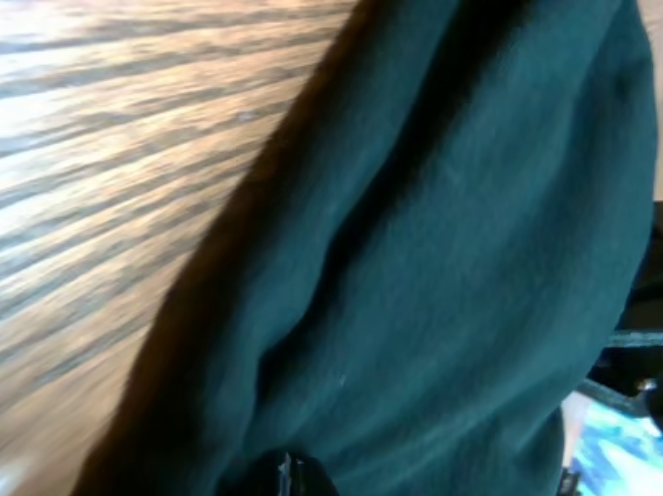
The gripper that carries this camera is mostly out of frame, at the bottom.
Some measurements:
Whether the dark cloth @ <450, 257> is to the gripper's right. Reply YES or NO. YES.
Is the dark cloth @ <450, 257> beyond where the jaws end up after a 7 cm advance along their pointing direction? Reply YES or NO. NO.
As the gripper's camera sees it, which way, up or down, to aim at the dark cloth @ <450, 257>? I'd say up.
